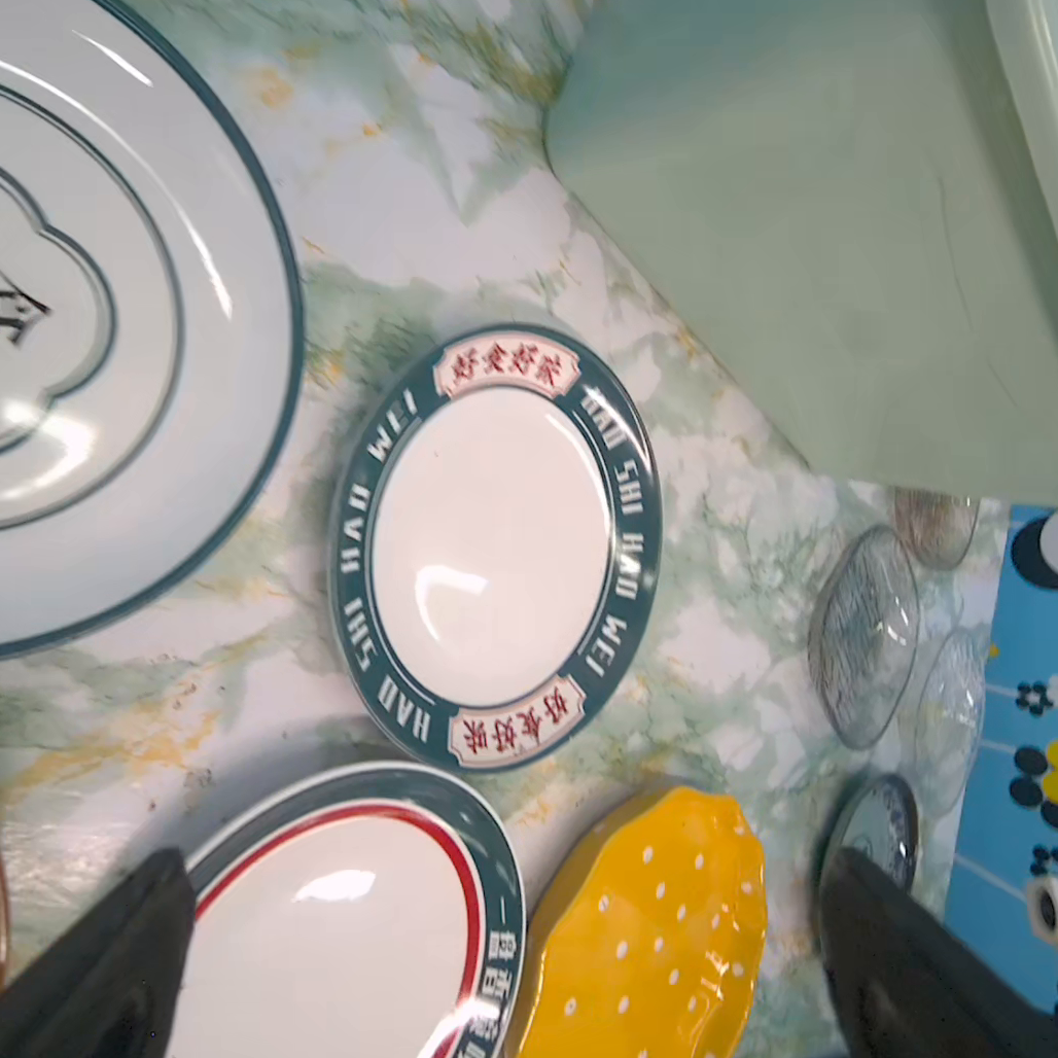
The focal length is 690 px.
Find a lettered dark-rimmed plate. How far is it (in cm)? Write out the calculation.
Location: (496, 495)
Opposite edges: (495, 325), (495, 769)
Size in the image = 769 - 325 = 444 px
Actual size: about 18.9 cm
Distance from the camera = focal length * actual size / size in the image = 690 * 18.9 / 444 = 29.4 cm
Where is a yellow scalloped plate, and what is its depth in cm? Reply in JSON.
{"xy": [634, 1006], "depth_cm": 38.4}
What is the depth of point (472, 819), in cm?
30.5
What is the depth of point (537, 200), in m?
0.32
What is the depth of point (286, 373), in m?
0.24
